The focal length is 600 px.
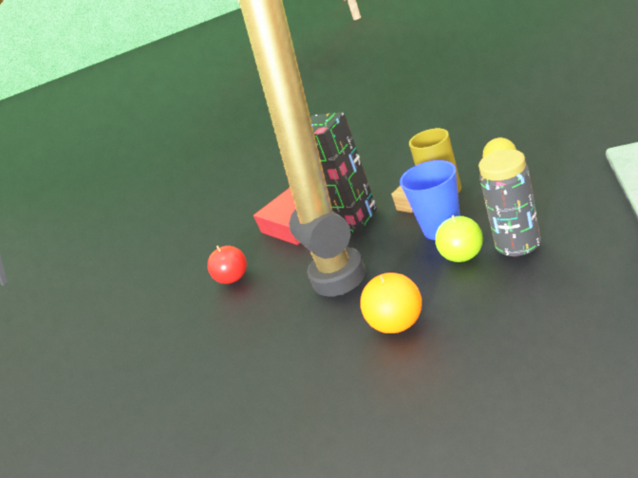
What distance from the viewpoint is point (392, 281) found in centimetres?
78.6

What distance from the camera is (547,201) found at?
0.937 m

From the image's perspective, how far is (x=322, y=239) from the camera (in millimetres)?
868

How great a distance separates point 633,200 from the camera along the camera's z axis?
0.850m

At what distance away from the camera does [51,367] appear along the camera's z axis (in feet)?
3.382

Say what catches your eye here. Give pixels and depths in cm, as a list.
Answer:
- jar [510, 202]: 79.9 cm
- box [343, 170]: 99.3 cm
- cup [433, 199]: 89.7 cm

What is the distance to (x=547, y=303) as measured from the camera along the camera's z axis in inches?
30.02

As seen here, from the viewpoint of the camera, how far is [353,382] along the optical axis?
76.6 cm

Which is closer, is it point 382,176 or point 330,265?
point 330,265

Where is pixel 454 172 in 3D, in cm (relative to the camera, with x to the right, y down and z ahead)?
(20.4, -10.1, 90.1)

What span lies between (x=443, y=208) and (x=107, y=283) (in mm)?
699

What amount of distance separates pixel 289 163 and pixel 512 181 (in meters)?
0.300

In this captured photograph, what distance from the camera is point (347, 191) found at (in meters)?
1.005

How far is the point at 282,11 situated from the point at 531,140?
1.888 feet

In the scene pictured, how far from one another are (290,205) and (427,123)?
1.292 ft

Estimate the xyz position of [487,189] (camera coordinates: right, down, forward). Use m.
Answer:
(0.227, -0.067, 0.806)
